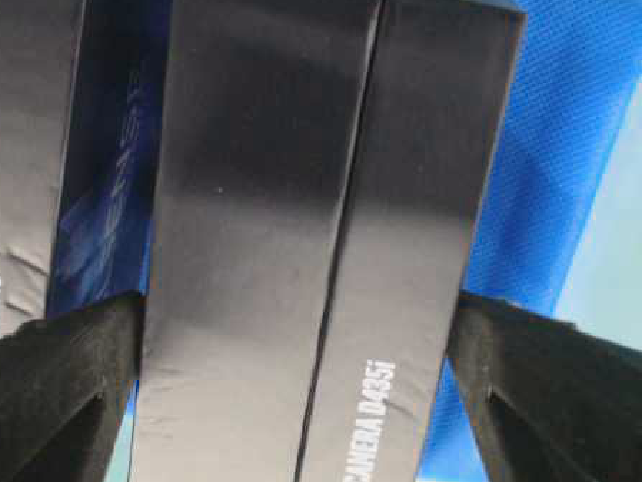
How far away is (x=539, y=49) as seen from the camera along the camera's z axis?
0.703 ft

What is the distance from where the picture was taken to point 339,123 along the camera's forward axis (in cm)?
13.3

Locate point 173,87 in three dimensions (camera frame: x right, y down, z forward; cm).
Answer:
(-2.1, -2.2, 13.2)

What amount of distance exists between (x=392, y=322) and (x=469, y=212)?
22mm

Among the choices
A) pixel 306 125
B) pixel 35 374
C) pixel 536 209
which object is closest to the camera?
pixel 35 374

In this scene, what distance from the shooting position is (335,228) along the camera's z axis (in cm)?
13.9

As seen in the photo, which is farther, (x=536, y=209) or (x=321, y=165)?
(x=536, y=209)

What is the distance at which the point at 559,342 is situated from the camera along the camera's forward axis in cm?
12.4

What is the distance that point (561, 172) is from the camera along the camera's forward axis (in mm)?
225

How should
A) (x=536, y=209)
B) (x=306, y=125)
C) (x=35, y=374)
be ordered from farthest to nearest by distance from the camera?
(x=536, y=209), (x=306, y=125), (x=35, y=374)

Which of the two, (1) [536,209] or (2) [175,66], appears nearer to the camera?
(2) [175,66]

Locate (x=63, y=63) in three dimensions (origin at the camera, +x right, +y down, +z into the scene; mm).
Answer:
(-40, -27, 144)

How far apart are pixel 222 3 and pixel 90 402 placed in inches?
2.32

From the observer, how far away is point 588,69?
21.5cm

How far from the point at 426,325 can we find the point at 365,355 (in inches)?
0.43

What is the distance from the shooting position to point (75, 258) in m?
0.173

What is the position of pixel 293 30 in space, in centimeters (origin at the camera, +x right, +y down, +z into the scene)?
(-0.4, -2.9, 12.8)

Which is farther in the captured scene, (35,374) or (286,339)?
(286,339)

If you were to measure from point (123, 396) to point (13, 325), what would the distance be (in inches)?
1.11

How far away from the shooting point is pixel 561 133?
8.72 inches

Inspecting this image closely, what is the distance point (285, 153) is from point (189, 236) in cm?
2.0

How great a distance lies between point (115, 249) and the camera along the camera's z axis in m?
0.213
